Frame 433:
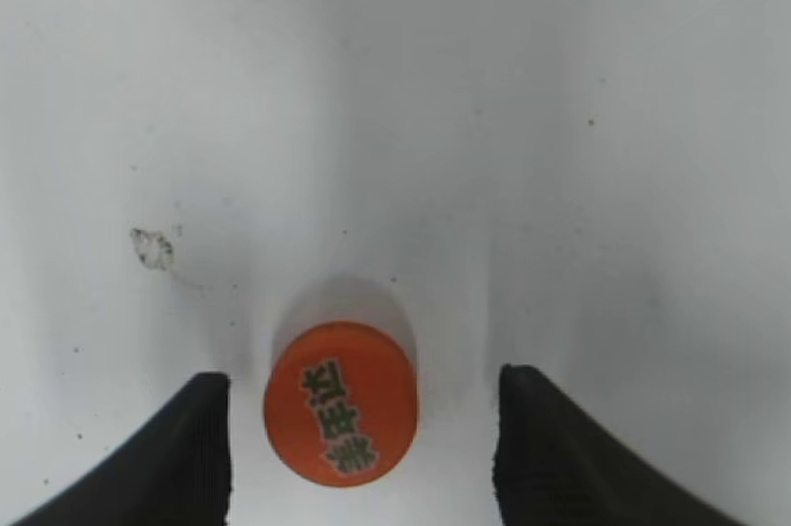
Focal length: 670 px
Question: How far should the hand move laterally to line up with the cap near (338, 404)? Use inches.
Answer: Best guess: 0.2 in left.

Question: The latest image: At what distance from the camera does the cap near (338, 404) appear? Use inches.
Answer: 4.5 in.

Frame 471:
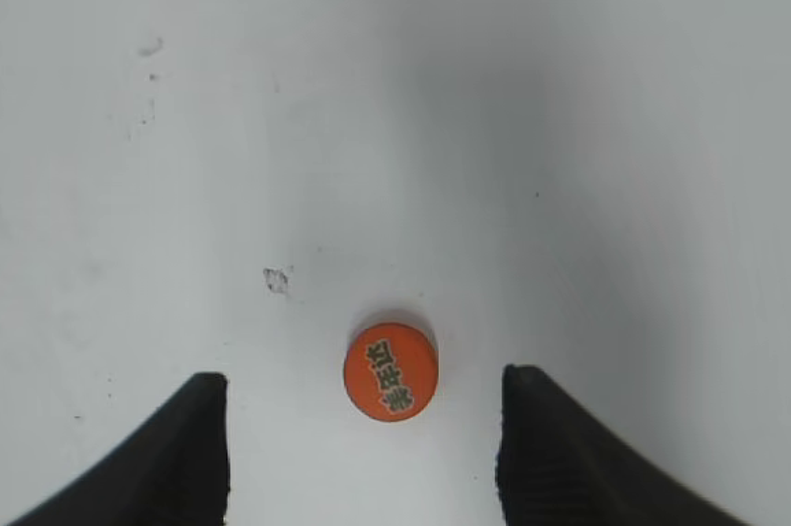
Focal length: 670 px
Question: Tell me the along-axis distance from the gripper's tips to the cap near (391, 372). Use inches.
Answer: 2.5 in forward.

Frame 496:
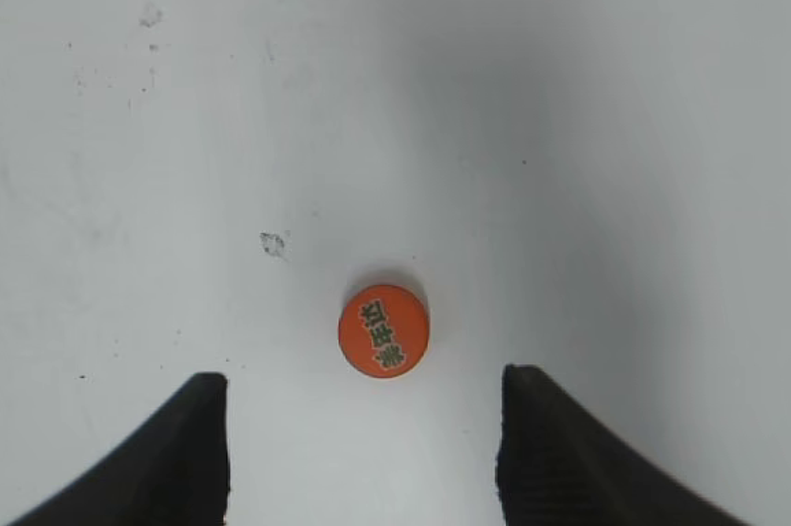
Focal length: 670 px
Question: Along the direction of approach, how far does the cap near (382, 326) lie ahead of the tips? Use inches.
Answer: Looks like 3.0 in.

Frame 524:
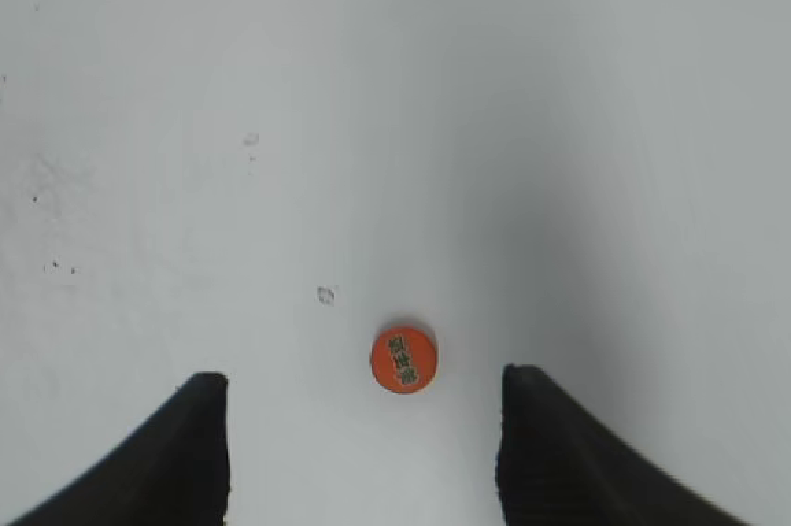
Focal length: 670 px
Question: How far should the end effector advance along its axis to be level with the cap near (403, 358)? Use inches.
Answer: Roughly 5.4 in ahead of the tips.

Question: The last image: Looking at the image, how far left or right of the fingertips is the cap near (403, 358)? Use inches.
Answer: That's 0.7 in right.

